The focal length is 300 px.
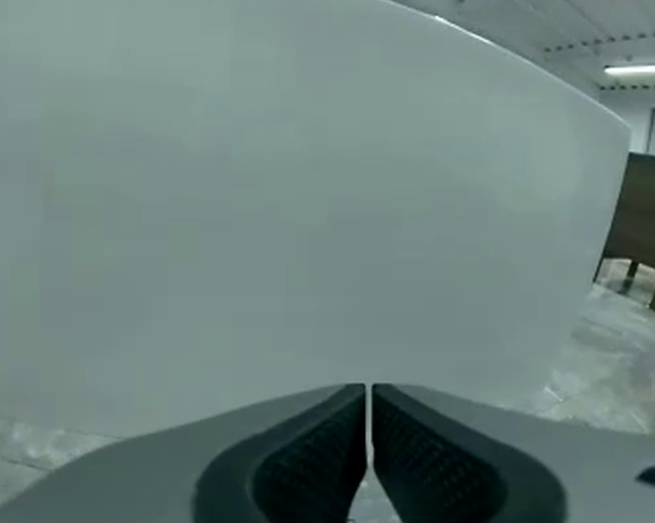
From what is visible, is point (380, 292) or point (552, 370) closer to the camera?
point (380, 292)

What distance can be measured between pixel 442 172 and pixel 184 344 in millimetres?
351

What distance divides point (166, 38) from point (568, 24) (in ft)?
16.359

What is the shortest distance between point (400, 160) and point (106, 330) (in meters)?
0.372

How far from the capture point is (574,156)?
35.0 cm

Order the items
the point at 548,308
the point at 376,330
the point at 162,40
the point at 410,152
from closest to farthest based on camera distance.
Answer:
the point at 162,40 < the point at 410,152 < the point at 376,330 < the point at 548,308

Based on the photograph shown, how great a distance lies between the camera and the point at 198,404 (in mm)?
363

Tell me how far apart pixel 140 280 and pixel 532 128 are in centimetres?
49.9

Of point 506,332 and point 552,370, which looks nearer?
point 506,332

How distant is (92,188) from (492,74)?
0.442m

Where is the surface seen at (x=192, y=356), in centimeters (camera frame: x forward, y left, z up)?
(33.5, 15.7, -11.1)

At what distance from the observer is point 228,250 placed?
29.9 cm

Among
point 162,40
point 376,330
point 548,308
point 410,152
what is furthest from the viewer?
point 548,308

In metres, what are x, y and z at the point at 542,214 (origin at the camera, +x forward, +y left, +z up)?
(0.375, -0.316, 0.065)

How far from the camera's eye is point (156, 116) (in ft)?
0.775

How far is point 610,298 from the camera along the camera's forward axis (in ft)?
3.686

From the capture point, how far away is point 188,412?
365 millimetres

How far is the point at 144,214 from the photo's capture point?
268 millimetres

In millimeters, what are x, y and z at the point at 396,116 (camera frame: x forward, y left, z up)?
(281, -69, 149)

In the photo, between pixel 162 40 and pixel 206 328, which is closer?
pixel 162 40

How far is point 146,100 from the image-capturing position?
0.229 meters

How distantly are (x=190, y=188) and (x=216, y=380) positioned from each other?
230 millimetres

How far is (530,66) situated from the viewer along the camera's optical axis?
0.283 meters
